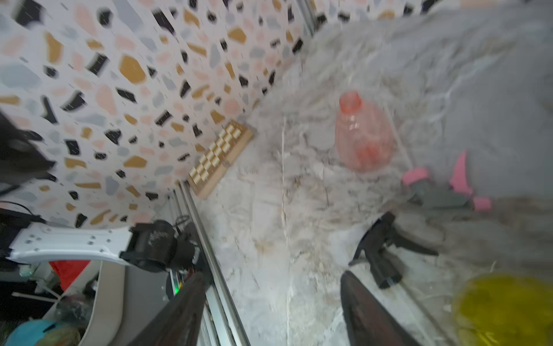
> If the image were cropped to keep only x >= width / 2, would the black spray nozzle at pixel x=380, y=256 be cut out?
No
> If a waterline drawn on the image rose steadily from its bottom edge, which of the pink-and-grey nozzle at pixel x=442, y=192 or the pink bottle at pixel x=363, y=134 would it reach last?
The pink bottle
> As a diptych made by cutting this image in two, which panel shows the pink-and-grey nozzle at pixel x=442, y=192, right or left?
Right
